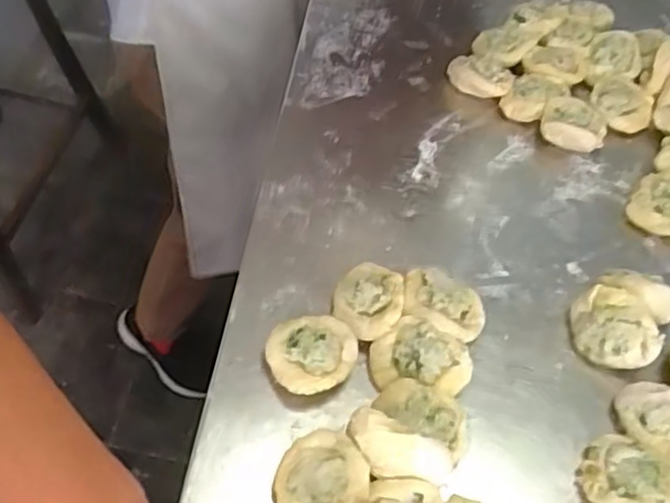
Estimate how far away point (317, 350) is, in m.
0.415
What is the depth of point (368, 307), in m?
0.439
